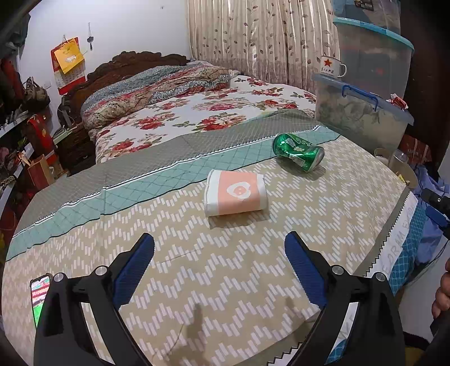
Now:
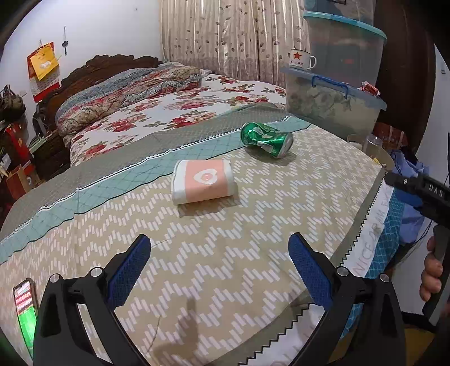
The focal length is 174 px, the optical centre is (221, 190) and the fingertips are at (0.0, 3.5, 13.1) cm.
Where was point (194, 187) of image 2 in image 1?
[227, 200]
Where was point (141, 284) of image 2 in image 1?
[167, 291]
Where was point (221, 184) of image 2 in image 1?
[254, 199]
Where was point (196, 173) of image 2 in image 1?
[229, 186]
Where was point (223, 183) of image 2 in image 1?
[255, 199]
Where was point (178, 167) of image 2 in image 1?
[211, 178]
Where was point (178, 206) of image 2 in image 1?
[209, 218]
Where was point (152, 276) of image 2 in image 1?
[178, 285]
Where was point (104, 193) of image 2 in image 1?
[132, 196]
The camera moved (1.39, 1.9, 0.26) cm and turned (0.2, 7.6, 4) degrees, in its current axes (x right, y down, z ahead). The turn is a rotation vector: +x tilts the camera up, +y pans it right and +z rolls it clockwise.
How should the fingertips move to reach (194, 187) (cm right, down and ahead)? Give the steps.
In image 1: (227, 200)
Lens distortion: small
Without the rotation = (227, 200) rotated by (-0.2, -7.6, -4) degrees = (205, 201)
Disparity in y = 201 - 187 = 14 px
Pixels from centre = 201 - 190 = 11 px
Depth = (focal length · move down - pixels from centre · move ahead) / disparity = (174 · 1.9 - 11 · 0.26) / 14 = (330.6 - 2.86) / 14 = 327.74 / 14 = 23.4 cm
Right of the camera = (x - centre x) · depth / focal length = (194 - 221) · 23.4 / 174 = -3.6 cm
Down from the camera = (y - centre y) · depth / focal length = (187 - 190) · 23.4 / 174 = -0.4 cm
Offset = (right, down, depth) - fingertips = (-3.6, -0.4, 23.4) - (0.0, 3.5, 13.1) = (-3.6, -3.9, 10.3) cm
Is that point where the fingertips would close? no
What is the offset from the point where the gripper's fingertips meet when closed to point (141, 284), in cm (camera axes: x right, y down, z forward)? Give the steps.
In image 1: (167, 291)
Lens distortion: too large to triangulate
Depth by eye ≈ 16.3 cm
Right of the camera ≈ -9.3 cm
Down from the camera ≈ 10.9 cm
Offset = (right, down, depth) - fingertips = (-9.3, 10.9, 16.3) - (0.0, 3.5, 13.1) = (-9.3, 7.4, 3.2) cm
Is that point where the fingertips would close? no
